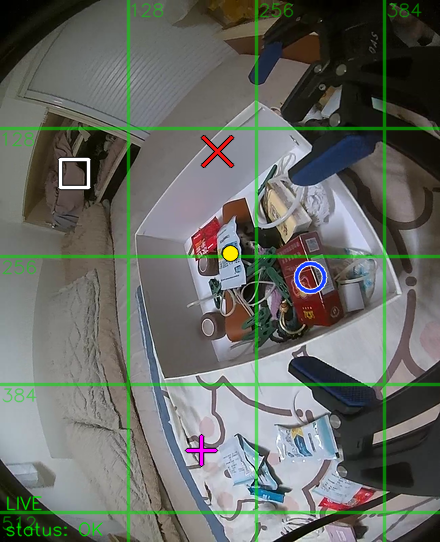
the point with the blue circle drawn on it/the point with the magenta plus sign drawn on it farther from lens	the point with the magenta plus sign drawn on it
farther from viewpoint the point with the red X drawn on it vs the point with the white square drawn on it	the point with the white square drawn on it
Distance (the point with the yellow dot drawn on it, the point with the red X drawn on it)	5.7 inches
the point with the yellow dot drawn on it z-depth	11.2 inches
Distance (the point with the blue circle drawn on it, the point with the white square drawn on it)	44.5 inches
